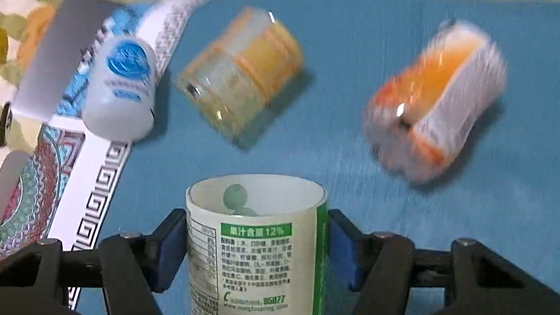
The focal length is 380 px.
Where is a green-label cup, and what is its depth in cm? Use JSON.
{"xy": [255, 231], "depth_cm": 11.3}
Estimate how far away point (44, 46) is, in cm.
62.0
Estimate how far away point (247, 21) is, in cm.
26.3
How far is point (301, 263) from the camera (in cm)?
11.7
